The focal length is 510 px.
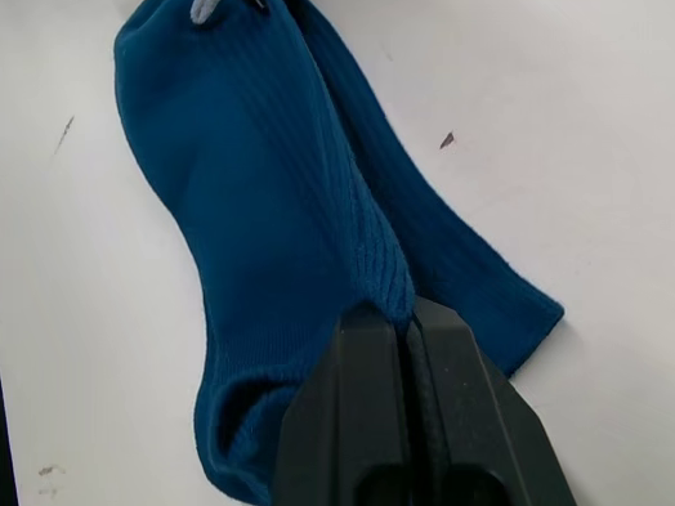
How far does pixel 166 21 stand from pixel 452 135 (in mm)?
116

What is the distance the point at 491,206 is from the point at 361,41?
86 mm

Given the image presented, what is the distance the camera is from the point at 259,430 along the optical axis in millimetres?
115

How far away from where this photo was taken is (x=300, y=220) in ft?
0.48

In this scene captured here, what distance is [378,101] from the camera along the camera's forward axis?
6.71 inches

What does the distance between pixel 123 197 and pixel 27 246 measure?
0.126 ft

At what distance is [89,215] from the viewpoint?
18.2cm

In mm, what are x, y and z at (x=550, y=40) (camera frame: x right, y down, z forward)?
(74, -74, 174)

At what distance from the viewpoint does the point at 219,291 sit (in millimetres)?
145

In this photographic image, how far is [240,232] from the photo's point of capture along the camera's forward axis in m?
0.15

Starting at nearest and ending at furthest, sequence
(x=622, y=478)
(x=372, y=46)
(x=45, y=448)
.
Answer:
(x=622, y=478)
(x=45, y=448)
(x=372, y=46)

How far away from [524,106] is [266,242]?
95 mm

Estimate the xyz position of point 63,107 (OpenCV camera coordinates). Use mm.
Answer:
(-114, -61, 211)

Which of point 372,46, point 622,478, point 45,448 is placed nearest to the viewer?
point 622,478

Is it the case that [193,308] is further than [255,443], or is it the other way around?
[193,308]

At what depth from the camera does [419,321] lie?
3.01 inches

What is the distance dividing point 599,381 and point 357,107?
109 millimetres

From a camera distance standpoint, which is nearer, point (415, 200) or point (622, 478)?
point (622, 478)

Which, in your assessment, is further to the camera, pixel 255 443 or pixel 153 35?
pixel 153 35

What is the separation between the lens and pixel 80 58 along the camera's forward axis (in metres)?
0.22

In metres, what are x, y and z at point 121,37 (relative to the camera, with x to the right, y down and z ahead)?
(-0.085, -0.085, 0.200)

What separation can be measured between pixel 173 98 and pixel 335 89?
0.199 feet

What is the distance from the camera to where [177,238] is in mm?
167
